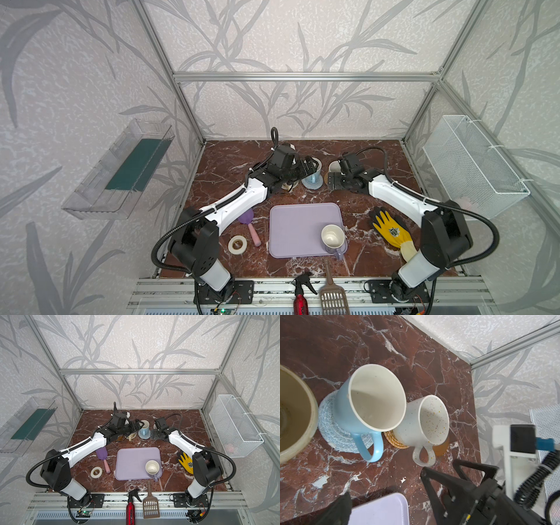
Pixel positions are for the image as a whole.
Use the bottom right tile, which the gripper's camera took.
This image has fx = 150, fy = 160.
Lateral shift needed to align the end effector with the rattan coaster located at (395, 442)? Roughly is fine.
6 centimetres left
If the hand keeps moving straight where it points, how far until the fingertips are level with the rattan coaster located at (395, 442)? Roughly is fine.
~21 centimetres
